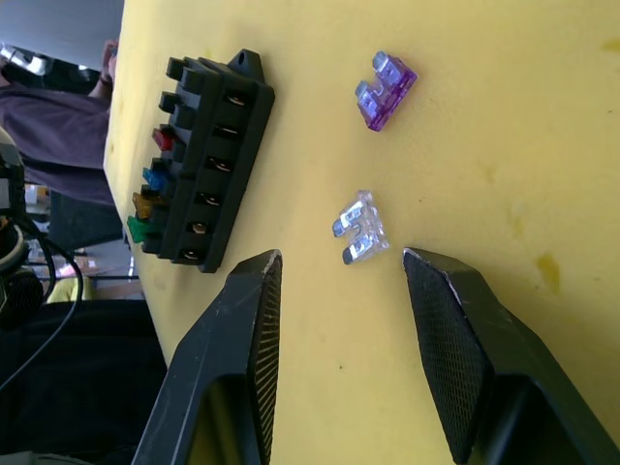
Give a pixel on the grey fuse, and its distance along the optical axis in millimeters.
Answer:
(359, 228), 113 millimeters

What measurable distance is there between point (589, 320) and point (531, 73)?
5.0 cm

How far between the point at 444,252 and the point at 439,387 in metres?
0.032

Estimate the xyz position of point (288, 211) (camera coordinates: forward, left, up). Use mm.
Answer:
(151, 9, 7)

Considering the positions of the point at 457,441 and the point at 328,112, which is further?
the point at 328,112

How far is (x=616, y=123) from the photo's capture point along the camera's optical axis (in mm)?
66

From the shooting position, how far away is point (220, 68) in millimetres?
160

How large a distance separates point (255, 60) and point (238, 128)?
3.3 centimetres

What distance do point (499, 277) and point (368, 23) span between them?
87 millimetres

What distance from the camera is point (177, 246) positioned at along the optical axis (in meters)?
0.182

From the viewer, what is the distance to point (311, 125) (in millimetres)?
140

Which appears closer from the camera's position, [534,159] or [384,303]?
[534,159]

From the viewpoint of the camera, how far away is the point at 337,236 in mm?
123

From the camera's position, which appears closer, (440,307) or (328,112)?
(440,307)

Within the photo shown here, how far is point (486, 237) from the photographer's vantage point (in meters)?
0.085

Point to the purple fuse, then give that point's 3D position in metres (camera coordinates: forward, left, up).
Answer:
(386, 90), at (0.105, -0.021, 0.039)

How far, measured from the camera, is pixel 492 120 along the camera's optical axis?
0.084 meters

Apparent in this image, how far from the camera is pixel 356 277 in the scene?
0.116 m

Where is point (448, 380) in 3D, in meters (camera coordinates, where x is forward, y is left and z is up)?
(0.073, -0.027, -0.029)
